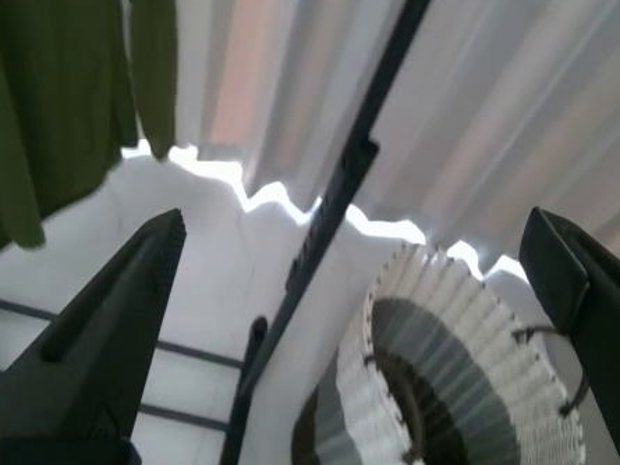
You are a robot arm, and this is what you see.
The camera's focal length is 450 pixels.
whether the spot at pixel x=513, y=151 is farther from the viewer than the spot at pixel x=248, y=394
Yep
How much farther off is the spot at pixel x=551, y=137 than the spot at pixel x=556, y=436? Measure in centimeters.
44.2 centimeters behind.
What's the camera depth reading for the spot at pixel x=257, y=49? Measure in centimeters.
The depth is 114.6 centimeters.
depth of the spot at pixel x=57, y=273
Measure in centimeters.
About 107.2 centimeters from the camera.
